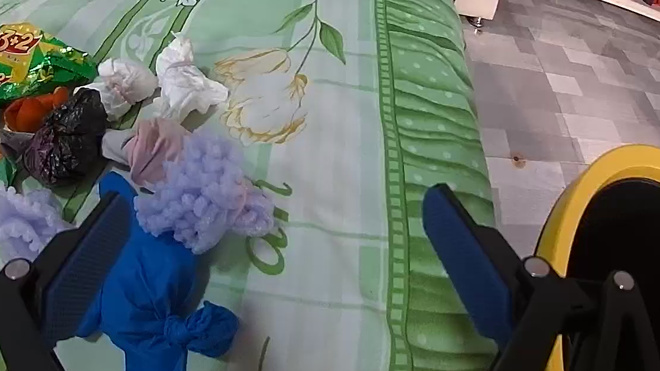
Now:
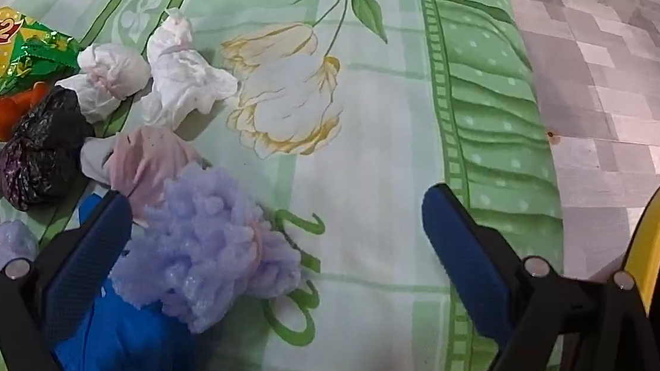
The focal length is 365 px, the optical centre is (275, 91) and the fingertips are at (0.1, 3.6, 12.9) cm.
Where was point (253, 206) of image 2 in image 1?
[240, 172]
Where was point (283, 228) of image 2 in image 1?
[261, 189]
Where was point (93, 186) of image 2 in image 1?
[111, 166]
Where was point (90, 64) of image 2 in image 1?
[109, 73]
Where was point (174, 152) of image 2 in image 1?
[181, 136]
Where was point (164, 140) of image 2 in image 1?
[174, 128]
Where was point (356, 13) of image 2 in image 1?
[322, 42]
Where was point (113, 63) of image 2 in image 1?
[128, 73]
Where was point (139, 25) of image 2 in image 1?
[144, 47]
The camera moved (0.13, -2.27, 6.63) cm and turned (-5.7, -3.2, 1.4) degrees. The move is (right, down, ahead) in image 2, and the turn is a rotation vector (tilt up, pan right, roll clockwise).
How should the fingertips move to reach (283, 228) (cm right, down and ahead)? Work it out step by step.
Match in image 1: (261, 189)
Lens distortion: small
With the camera's turn undone = (261, 189) rotated by (5.7, 3.2, -1.4) degrees = (283, 151)
Shift in y = 151 - 228 = -77 px
Pixels from centre = 151 - 91 = 60 px
Depth = (focal length × move down - pixels from centre × move ahead) / shift = (365 × (-2.27) - 60 × 6.63) / (-77) = (-828.55 - 397.8) / (-77) = -1226.35 / (-77) = 15.9 cm
Right of the camera ≈ 0.4 cm
Down from the camera ≈ 6.3 cm
Offset = (right, down, depth) - fingertips = (0.4, 6.3, 15.9) - (0.1, 3.6, 12.9) = (0.3, 2.7, 3.0) cm
Between the fingers? no
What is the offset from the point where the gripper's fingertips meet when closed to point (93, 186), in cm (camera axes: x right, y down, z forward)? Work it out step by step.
Match in image 1: (111, 166)
Lens distortion: large, but it mostly cancels out here
With the camera's turn undone = (111, 166) rotated by (5.7, 3.2, -1.4) degrees = (139, 131)
Shift in y = 131 - 186 = -55 px
Pixels from centre = 131 - 91 = 40 px
Depth = (focal length × move down - pixels from centre × move ahead) / shift = (365 × (-2.27) - 40 × 6.63) / (-55) = (-828.55 - 265.2) / (-55) = -1093.75 / (-55) = 19.9 cm
Right of the camera ≈ -11.3 cm
Down from the camera ≈ 5.9 cm
Offset = (right, down, depth) - fingertips = (-11.3, 5.9, 19.9) - (0.1, 3.6, 12.9) = (-11.4, 2.3, 7.0) cm
Between the fingers? no
